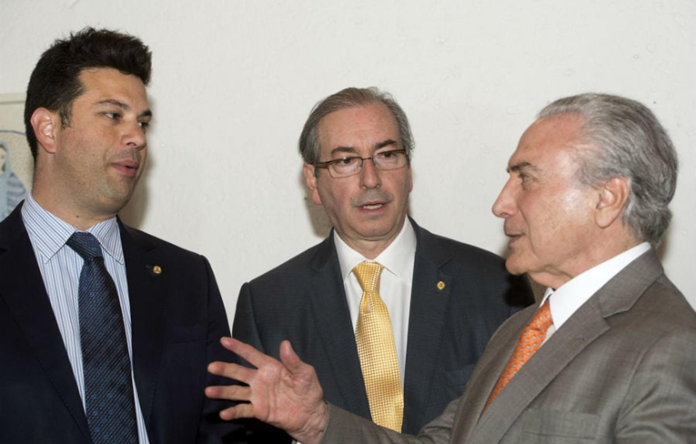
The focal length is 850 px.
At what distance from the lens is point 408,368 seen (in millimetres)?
2398

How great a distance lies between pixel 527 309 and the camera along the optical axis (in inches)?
85.4

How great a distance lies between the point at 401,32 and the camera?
117 inches

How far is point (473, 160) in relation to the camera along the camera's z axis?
291 cm

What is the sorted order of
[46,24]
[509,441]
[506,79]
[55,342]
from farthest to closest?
[46,24] > [506,79] > [55,342] > [509,441]

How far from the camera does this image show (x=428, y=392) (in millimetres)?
2387

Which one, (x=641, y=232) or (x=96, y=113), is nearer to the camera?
(x=641, y=232)

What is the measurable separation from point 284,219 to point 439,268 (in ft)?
2.70

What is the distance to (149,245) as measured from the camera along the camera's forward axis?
8.41 ft

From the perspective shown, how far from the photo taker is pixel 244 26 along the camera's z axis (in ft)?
10.5

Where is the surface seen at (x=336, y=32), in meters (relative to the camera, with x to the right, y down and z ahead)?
(-0.04, -0.68, 3.07)

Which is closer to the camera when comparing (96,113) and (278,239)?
(96,113)

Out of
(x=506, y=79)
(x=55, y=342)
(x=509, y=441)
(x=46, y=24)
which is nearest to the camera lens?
(x=509, y=441)

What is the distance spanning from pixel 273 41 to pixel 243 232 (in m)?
0.72

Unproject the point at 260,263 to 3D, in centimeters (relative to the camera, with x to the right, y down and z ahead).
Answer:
(-33, 16, 321)

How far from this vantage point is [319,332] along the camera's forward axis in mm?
2502

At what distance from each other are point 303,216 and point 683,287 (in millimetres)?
1335

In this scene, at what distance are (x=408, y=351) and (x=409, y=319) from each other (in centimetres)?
11

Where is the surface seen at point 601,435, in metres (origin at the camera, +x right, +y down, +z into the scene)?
(0.48, 0.41, 1.62)

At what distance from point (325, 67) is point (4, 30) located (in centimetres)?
142

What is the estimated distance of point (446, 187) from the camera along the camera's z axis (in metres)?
2.96

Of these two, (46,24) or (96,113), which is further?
(46,24)

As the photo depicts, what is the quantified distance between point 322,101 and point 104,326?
959 mm
